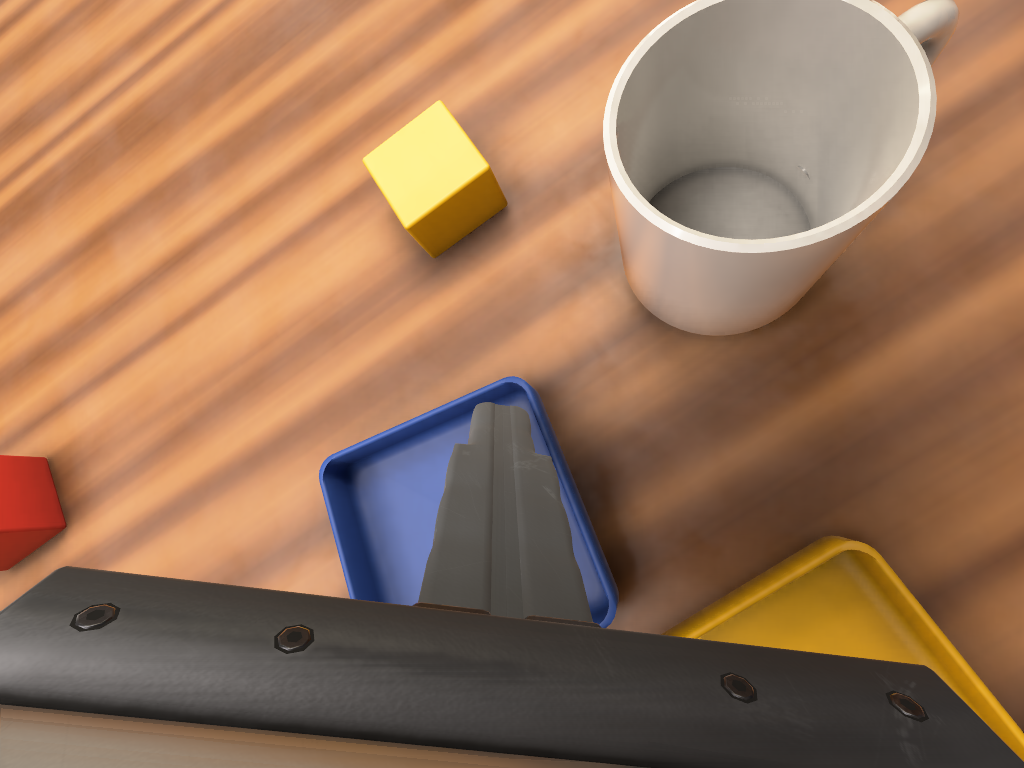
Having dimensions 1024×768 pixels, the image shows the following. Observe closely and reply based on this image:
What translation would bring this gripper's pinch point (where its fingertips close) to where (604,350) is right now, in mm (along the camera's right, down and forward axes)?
(50, -35, 40)

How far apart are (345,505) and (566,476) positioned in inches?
4.37

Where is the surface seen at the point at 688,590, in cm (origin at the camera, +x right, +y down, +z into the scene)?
(7.5, 8.7, 21.9)

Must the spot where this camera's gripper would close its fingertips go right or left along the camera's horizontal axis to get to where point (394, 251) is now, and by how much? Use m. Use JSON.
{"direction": "left", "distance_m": 0.060}

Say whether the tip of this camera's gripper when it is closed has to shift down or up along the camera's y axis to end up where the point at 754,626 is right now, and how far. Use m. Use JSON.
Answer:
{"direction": "down", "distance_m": 0.078}

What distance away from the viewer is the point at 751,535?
0.217 metres

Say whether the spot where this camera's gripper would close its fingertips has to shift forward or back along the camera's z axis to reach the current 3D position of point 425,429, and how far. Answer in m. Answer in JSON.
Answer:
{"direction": "forward", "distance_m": 0.045}

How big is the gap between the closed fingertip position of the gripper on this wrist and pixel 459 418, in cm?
5.0

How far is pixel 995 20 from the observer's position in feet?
0.759

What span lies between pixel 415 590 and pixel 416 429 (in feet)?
0.250

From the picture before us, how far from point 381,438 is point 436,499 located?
41 mm

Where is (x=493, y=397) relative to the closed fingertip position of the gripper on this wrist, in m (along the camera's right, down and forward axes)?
(-0.003, -0.013, 0.036)

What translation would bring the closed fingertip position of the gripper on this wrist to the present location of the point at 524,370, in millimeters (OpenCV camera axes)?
(12, -26, 48)

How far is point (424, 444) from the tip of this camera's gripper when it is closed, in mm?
64

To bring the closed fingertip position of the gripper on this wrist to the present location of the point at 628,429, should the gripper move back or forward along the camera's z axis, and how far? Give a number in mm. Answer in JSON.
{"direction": "forward", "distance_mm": 30}

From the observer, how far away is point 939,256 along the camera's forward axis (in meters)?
0.219

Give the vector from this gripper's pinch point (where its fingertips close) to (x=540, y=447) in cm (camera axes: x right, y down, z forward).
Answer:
(1.9, 1.0, 3.6)

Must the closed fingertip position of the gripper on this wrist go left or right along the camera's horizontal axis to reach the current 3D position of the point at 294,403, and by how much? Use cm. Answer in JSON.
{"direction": "left", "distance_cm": 11.4}

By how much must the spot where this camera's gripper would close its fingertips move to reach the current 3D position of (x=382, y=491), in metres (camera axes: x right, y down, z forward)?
(-0.059, 0.034, 0.051)

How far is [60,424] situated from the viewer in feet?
1.065
